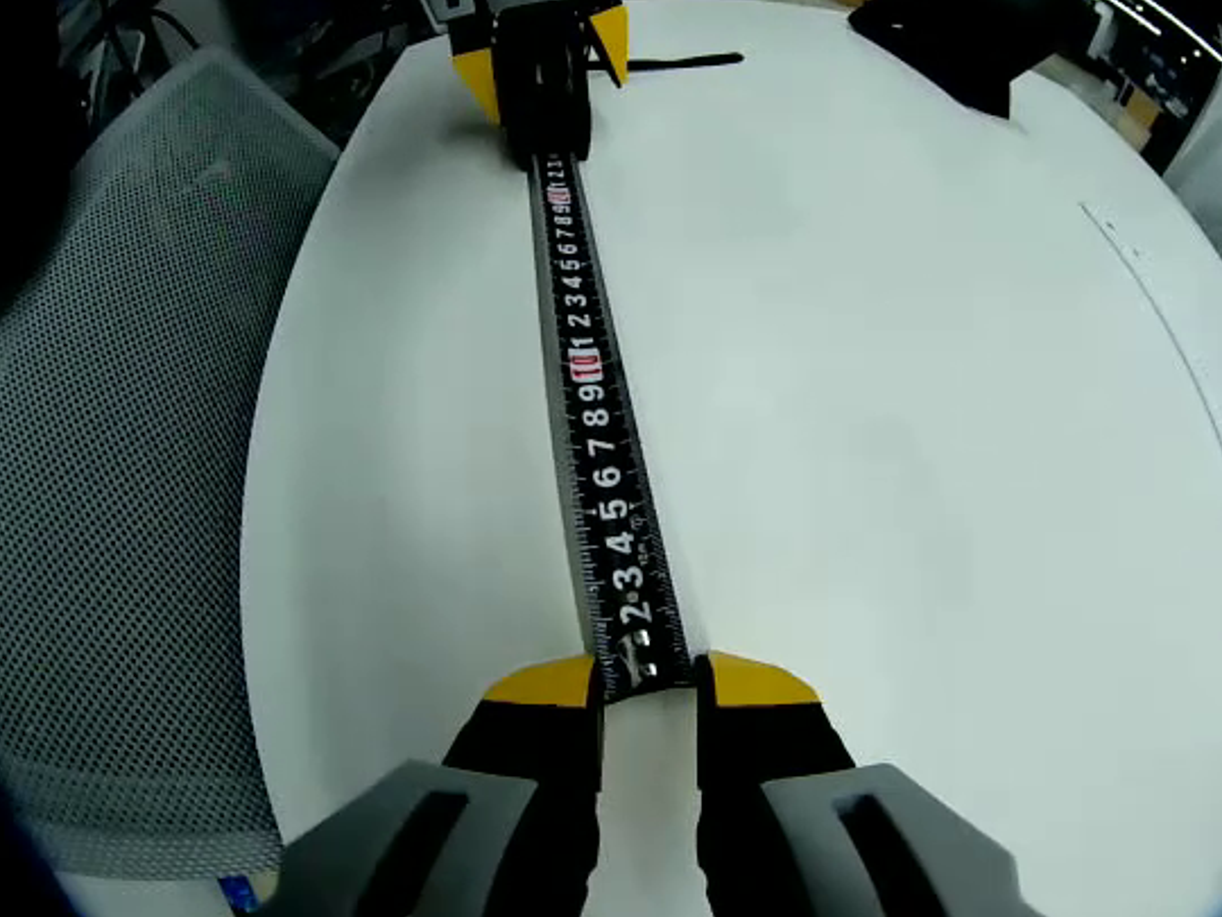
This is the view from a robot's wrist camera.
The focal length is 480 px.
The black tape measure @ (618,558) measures 25 mm across.
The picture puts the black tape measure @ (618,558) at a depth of 125 mm.
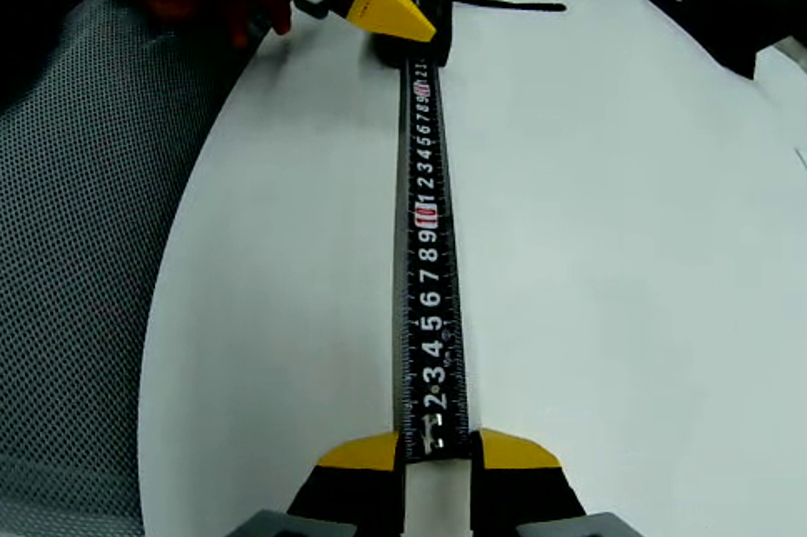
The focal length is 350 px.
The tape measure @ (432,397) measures 22 mm across.
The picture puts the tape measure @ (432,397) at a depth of 112 mm.
